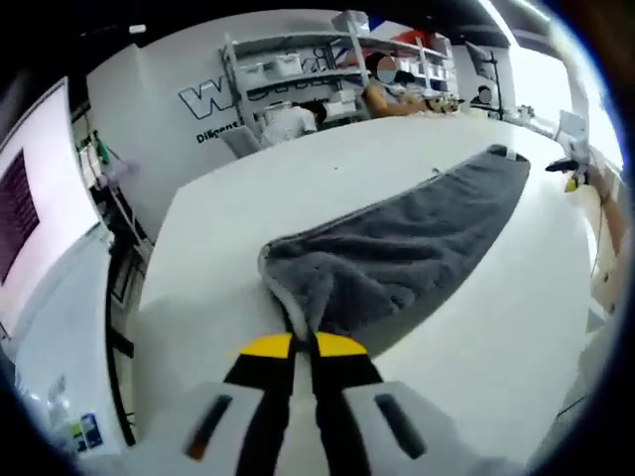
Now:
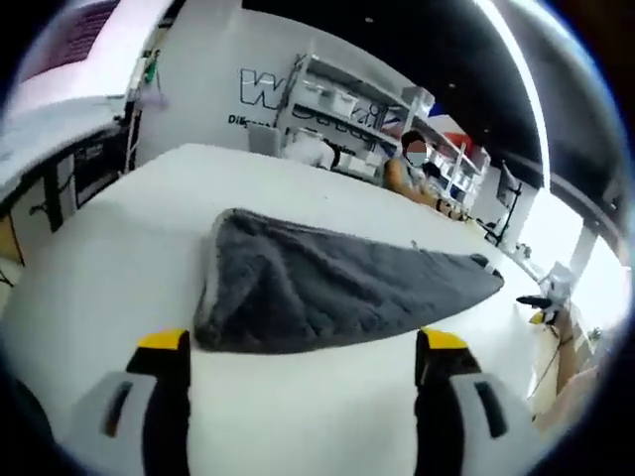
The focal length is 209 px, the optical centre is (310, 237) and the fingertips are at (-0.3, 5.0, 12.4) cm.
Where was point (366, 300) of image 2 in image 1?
[430, 258]
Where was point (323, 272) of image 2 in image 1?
[378, 252]
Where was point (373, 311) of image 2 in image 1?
[440, 265]
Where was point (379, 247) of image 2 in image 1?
[410, 197]
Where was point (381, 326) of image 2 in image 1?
[451, 277]
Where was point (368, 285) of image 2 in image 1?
[422, 244]
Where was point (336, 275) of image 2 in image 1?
[391, 249]
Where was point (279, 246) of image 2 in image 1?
[328, 250]
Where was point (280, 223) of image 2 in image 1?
[314, 231]
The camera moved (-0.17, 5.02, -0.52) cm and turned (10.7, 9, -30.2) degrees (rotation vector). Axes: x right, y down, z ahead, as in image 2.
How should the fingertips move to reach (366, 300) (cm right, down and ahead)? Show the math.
Same point in image 1: (430, 258)
Lens distortion: too large to triangulate
Estimated depth ≈ 18.1 cm
Right of the camera ≈ 5.2 cm
Down from the camera ≈ 5.9 cm
From the fingertips = (right, down, depth) − fingertips = (5.2, 5.9, 18.1) − (-0.3, 5.0, 12.4) = (5.5, 0.9, 5.7) cm
If I closed now, would that point be between the fingertips? no
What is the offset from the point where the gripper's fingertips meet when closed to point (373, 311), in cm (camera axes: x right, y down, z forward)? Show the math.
Same point in image 1: (440, 265)
Lens distortion: too large to triangulate
Estimated depth ≈ 17.2 cm
Right of the camera ≈ 5.7 cm
Down from the camera ≈ 6.7 cm
From the fingertips = (right, down, depth) − fingertips = (5.7, 6.7, 17.2) − (-0.3, 5.0, 12.4) = (6.0, 1.7, 4.8) cm
If I closed now, would that point be between the fingertips? no
